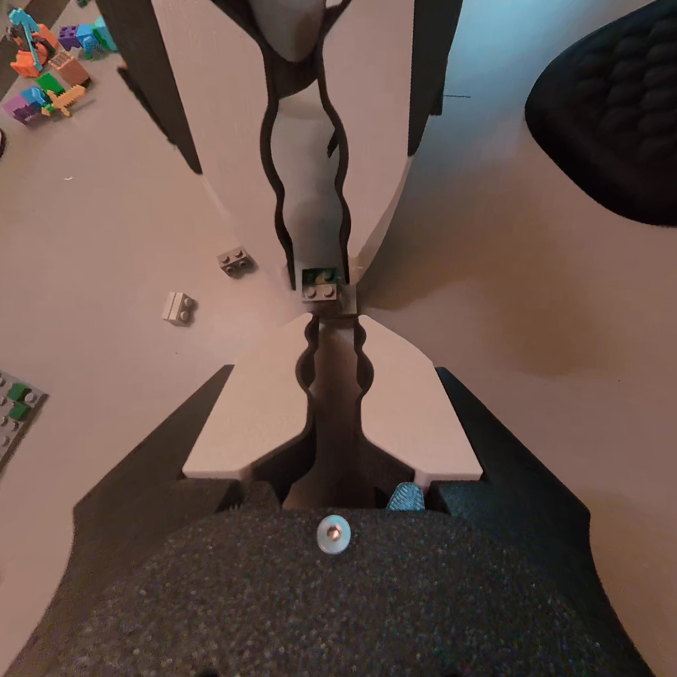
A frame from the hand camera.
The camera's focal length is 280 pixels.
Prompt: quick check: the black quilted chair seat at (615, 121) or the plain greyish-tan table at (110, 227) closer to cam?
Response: The black quilted chair seat.

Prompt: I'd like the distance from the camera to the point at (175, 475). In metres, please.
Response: Roughly 0.061 m.

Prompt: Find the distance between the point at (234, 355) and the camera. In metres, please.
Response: Roughly 0.154 m.

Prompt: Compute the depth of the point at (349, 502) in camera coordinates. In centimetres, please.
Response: Roughly 12.8 cm.

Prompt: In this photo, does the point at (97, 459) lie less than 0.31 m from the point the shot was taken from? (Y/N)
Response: Y.

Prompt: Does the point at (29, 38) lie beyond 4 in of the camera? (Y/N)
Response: Y.

